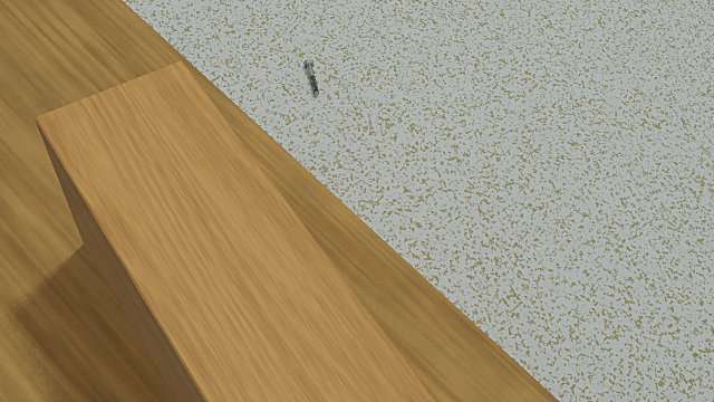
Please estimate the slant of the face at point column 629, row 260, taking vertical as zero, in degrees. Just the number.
90
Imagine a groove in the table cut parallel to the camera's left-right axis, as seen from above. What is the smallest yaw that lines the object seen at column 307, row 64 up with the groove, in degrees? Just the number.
76
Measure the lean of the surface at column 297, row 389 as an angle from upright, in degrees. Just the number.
90
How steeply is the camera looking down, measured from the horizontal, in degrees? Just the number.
57
